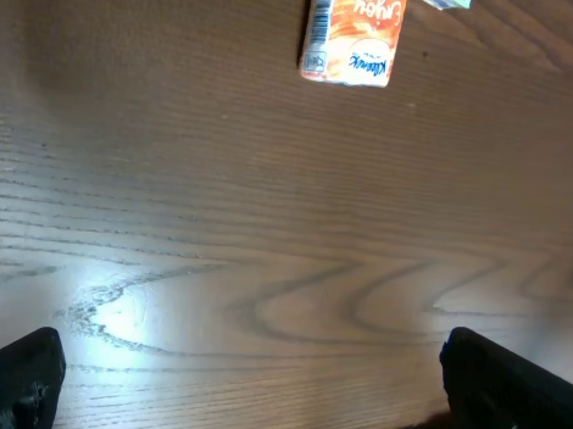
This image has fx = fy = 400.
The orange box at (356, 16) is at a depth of 22.0 cm.
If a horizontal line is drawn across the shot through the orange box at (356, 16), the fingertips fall below it.
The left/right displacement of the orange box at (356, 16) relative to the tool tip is 6.1 cm to the right.
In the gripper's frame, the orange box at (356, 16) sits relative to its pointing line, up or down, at 7.3 cm up.
